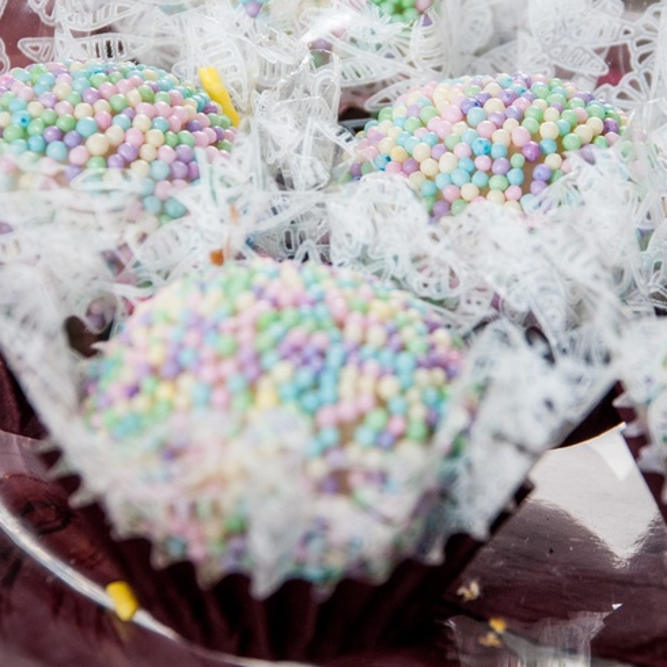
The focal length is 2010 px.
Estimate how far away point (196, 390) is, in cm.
15.7
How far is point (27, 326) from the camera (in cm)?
16.3
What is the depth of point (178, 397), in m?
0.158
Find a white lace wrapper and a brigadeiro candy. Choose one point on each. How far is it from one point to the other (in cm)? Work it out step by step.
White lace wrapper: at (276, 457), depth ≈ 15.3 cm
Brigadeiro candy: at (275, 450), depth ≈ 15.3 cm
Difference across the image ≈ 0.1 cm
Depth difference = 15.3 - 15.3 = 0.0 cm
Distance = sqrt(difference across the image^2 + depth difference^2) = sqrt(0.1^2 + 0.0^2) = 0.1 cm
